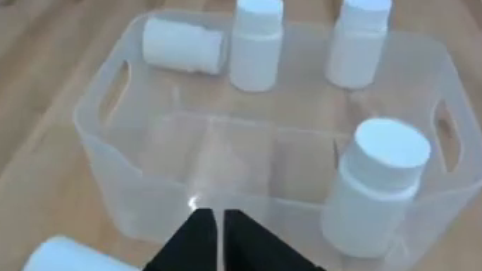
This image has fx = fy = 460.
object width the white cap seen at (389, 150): 3cm
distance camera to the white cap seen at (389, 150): 22cm
